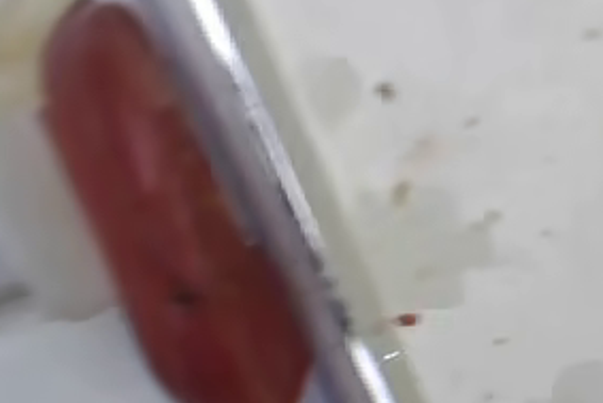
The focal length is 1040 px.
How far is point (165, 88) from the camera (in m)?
0.183
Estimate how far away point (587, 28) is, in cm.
24.2
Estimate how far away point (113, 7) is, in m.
0.181
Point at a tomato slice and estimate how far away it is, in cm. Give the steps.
Location: (205, 293)
Edge pixels: (100, 249), (221, 196)
Apparent span = sqrt((221 - 100)**2 + (249 - 196)**2) = 132 px
Actual span ~ 2.4 cm
Depth = focal length * actual span / apparent span = 1040 * 2.4 / 132 = 18.9 cm
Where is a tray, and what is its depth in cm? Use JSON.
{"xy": [437, 73], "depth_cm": 24.0}
